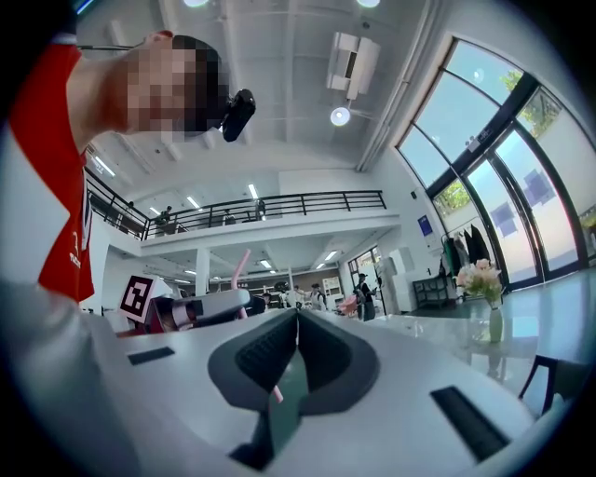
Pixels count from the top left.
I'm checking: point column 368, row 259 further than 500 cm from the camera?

yes

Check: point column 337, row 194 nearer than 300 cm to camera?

no

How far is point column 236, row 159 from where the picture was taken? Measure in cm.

461 cm

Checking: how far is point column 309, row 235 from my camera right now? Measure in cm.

346 cm

